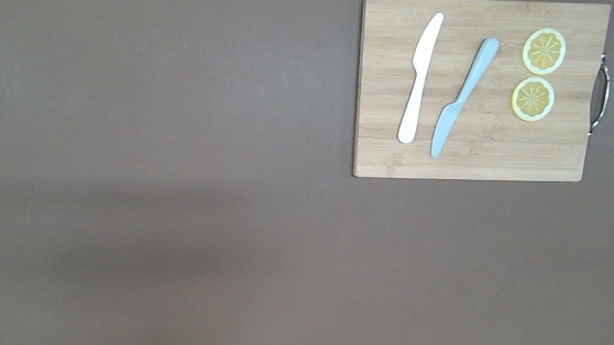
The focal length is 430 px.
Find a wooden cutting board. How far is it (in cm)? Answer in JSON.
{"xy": [490, 146], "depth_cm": 59.5}
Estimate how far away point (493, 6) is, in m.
0.561
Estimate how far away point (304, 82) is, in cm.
58.3
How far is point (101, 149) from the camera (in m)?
0.592
